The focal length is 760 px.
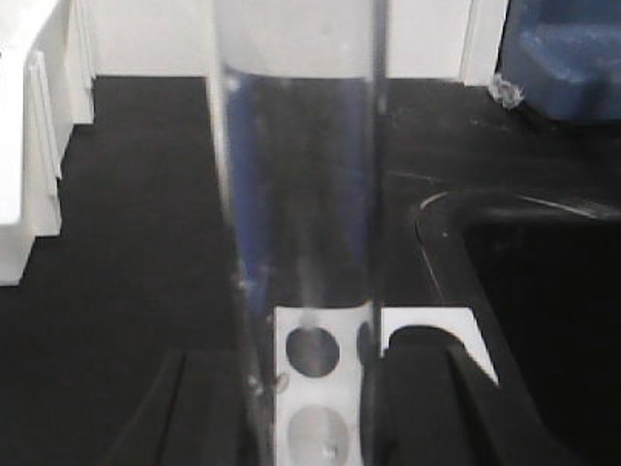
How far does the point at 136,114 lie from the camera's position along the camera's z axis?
21.87 inches

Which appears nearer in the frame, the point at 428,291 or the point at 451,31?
the point at 428,291

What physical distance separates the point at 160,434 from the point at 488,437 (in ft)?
0.123

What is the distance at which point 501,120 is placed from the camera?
1.880 ft

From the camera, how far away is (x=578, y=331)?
0.518 meters

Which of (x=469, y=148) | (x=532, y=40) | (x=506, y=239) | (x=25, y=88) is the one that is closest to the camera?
(x=25, y=88)

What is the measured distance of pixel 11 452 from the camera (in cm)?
30.9

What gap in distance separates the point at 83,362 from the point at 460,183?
26.2cm

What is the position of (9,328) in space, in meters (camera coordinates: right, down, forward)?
(-0.143, 0.045, 0.367)

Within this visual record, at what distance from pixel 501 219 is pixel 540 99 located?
0.129m

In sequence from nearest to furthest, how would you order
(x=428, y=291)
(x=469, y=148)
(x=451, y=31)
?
(x=428, y=291)
(x=469, y=148)
(x=451, y=31)

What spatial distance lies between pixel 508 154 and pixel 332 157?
46.7 centimetres

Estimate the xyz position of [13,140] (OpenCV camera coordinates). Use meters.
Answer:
(-0.136, -0.042, 0.348)

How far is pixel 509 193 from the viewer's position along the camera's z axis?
48.7cm

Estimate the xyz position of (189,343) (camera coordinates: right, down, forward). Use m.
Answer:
(-0.057, 0.052, 0.363)

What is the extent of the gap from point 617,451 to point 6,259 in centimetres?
46.2

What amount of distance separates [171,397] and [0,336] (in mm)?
295

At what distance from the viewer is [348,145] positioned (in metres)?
0.084

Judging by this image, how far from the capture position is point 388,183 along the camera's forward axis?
49.0 centimetres

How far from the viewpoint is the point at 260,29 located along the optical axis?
79 millimetres

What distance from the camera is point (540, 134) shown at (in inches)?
21.85

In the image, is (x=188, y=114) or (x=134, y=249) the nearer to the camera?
(x=134, y=249)

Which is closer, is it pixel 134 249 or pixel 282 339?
pixel 282 339
